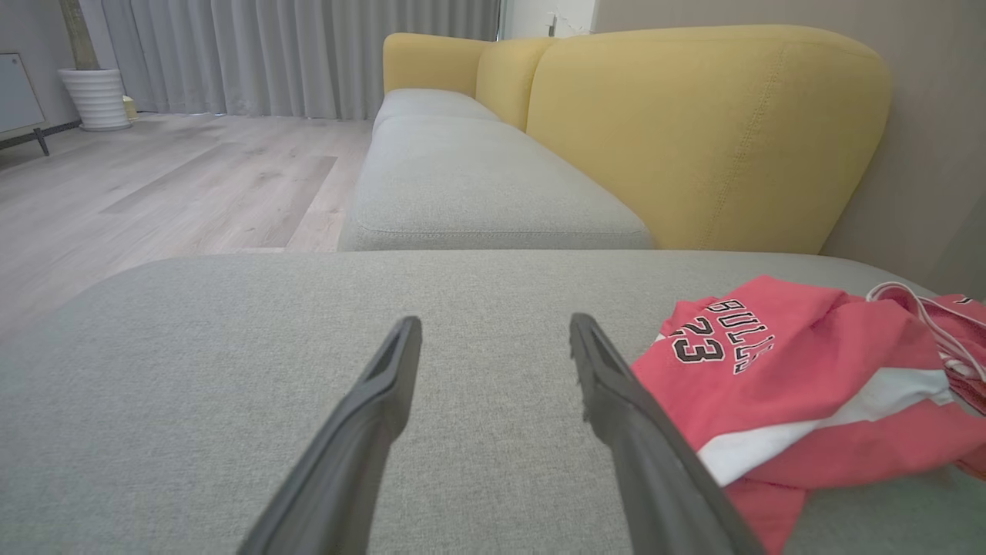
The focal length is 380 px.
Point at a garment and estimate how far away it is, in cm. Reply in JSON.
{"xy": [789, 371], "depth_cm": 20.7}
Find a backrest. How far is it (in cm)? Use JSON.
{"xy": [720, 120], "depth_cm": 60.2}
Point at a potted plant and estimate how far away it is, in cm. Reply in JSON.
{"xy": [94, 83], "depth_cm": 223.5}
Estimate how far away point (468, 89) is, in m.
2.579
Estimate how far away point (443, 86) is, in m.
2.568
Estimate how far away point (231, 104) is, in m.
3.110
